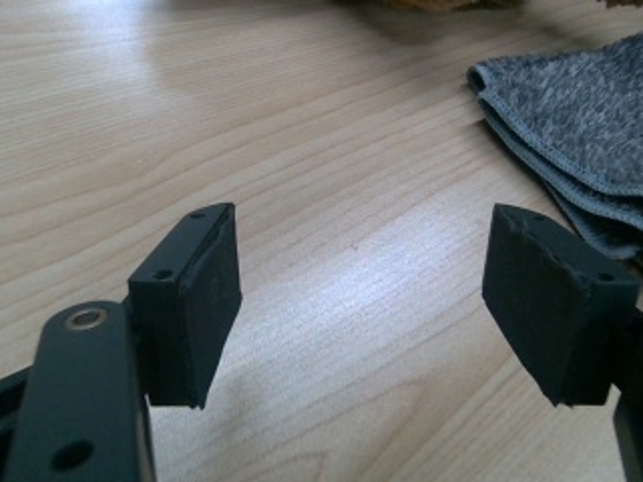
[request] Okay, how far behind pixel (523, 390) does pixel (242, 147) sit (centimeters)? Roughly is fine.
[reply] 5cm.
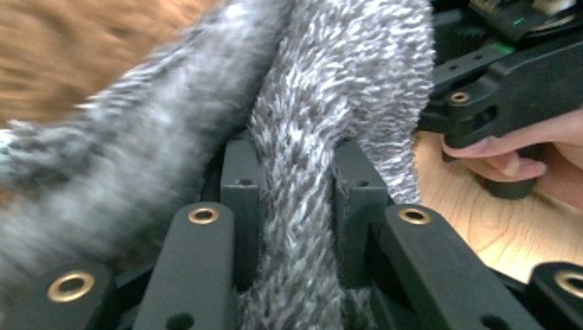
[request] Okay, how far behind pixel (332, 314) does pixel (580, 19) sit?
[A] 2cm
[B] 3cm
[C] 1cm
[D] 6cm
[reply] D
